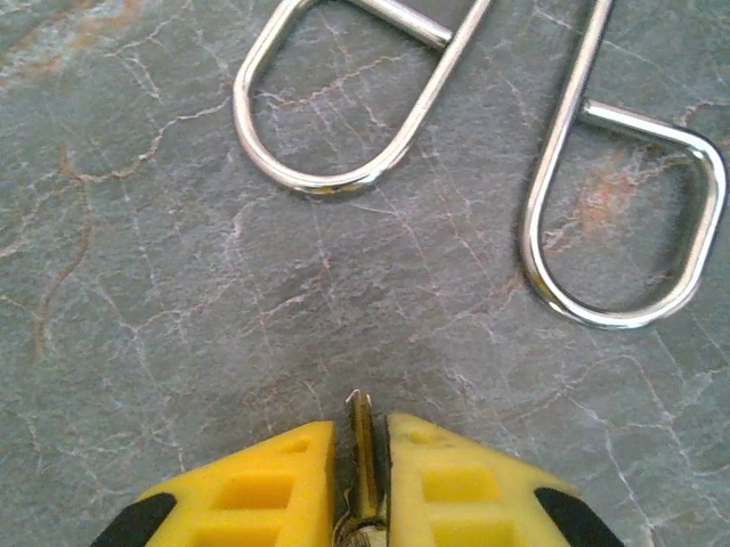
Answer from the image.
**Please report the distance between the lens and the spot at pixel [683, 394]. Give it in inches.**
3.8 inches

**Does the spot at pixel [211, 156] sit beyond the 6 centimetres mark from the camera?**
yes

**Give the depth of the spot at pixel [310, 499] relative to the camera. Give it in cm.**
6.2 centimetres

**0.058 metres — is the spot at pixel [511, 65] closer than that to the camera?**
no

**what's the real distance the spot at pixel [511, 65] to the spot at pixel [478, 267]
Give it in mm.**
45 millimetres

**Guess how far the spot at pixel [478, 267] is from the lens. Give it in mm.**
97 millimetres

